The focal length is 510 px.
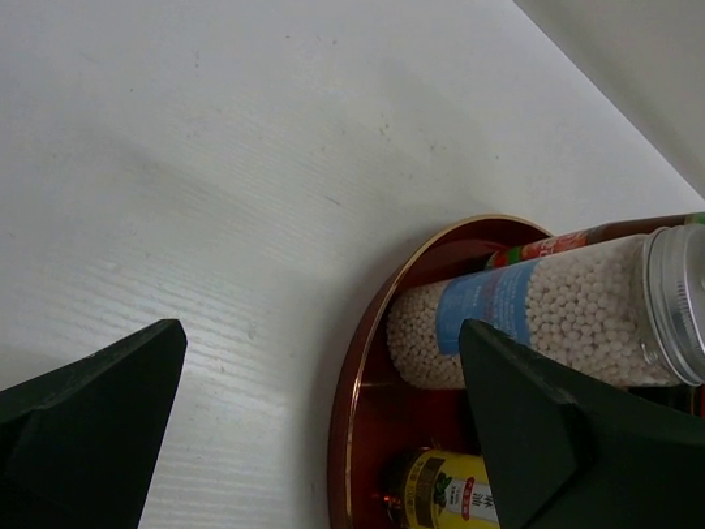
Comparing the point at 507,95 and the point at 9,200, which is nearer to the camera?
the point at 9,200

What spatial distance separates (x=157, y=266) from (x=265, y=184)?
7.1cm

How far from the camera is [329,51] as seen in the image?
30.1 cm

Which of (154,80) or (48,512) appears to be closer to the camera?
(48,512)

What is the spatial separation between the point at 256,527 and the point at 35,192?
6.49 inches

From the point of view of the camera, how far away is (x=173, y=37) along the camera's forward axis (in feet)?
0.783

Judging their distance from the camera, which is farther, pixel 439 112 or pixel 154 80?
pixel 439 112

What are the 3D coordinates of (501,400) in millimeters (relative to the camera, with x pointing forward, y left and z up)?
(113, -33, -30)

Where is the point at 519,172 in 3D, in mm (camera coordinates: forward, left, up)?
(406, -131, 72)

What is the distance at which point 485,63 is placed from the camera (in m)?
0.406

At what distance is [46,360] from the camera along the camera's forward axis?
18.0 cm

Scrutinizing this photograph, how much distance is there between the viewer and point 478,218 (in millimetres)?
318

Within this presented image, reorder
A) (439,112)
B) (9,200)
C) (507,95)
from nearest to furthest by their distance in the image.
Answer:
(9,200) → (439,112) → (507,95)

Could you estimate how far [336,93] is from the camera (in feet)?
0.977

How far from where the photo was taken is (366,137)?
30.7cm

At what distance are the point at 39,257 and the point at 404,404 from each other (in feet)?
0.626

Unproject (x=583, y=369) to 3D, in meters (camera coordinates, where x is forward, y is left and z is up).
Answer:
(0.198, -0.090, -0.041)

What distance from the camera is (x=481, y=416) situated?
12.7 cm

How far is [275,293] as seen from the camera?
24.6 cm

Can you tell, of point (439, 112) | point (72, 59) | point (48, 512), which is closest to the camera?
point (48, 512)

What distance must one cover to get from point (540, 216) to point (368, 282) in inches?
7.78

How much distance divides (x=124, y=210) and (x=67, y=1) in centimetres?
9.2

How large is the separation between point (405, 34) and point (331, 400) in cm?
24.9
